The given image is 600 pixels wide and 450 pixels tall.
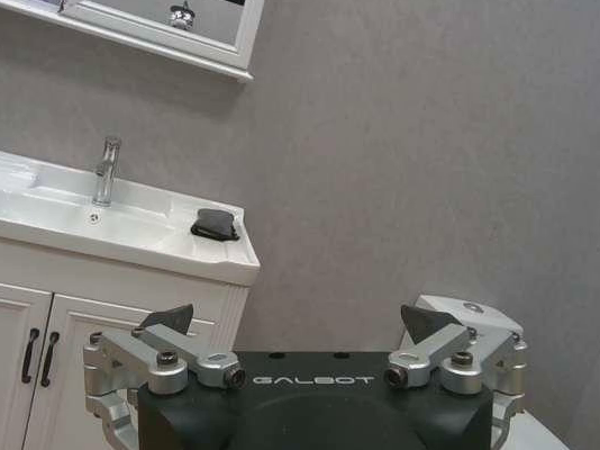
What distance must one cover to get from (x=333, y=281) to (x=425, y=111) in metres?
0.61

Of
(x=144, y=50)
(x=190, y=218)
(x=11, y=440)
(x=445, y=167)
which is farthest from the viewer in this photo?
(x=445, y=167)

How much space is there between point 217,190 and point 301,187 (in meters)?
0.26

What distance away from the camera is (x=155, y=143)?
4.003 feet

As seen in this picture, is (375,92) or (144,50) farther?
(375,92)

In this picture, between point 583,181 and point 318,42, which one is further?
point 583,181

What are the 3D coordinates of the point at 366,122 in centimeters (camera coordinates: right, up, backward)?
(20.3, 31.6, -134.4)

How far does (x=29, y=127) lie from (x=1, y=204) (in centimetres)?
24.3

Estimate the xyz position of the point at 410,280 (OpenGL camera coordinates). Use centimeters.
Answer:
(37.4, -18.9, -151.6)

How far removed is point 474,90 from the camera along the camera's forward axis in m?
1.39

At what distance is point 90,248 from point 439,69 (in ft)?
3.68

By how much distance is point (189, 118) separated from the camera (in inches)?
48.19

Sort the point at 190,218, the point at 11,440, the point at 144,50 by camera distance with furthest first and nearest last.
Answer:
the point at 190,218 → the point at 144,50 → the point at 11,440

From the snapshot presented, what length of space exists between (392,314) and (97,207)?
101.2 cm

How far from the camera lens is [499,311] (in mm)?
1593

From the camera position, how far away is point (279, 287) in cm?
141.9

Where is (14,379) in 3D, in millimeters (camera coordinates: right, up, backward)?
(-575, -312, -850)

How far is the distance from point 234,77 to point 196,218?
1.333 ft

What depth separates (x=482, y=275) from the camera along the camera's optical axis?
5.157ft

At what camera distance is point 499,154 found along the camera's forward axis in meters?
1.47

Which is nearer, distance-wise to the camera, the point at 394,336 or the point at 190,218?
the point at 190,218

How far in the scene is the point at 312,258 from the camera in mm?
1419

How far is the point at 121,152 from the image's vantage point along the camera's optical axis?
47.46 inches
